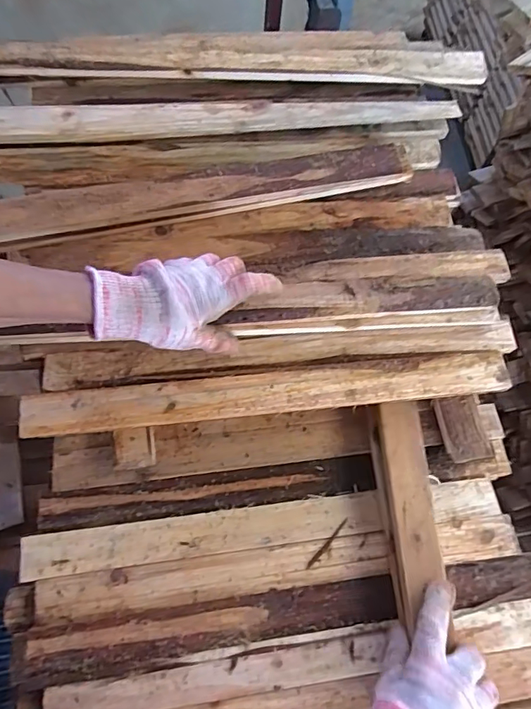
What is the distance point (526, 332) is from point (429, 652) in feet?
3.519

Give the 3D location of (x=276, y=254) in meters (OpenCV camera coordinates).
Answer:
(0.012, -0.113, 0.547)

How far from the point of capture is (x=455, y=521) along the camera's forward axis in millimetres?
518

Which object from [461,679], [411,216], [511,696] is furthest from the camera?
[411,216]

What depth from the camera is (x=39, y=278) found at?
15.83 inches

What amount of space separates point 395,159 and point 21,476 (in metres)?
1.234

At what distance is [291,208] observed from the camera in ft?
1.868

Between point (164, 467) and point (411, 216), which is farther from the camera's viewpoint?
point (411, 216)

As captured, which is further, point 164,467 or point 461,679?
point 164,467

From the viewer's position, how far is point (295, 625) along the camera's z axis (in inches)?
18.36

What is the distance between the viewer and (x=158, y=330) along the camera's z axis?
1.403ft

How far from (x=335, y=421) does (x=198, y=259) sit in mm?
234

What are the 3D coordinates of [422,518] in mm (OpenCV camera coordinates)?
(154, 161, 475)

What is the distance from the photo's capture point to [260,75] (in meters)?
0.605

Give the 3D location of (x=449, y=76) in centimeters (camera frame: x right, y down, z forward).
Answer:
(23.5, -35.5, 61.7)

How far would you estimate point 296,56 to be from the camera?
1.984ft

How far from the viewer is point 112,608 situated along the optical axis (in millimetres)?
459

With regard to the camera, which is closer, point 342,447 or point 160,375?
point 160,375

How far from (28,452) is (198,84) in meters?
1.115

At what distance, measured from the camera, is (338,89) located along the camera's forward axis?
0.632m

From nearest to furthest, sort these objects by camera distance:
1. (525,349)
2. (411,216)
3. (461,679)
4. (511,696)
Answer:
(461,679), (511,696), (411,216), (525,349)

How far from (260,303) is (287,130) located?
24.3 centimetres

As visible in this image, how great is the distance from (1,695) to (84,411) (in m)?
0.555
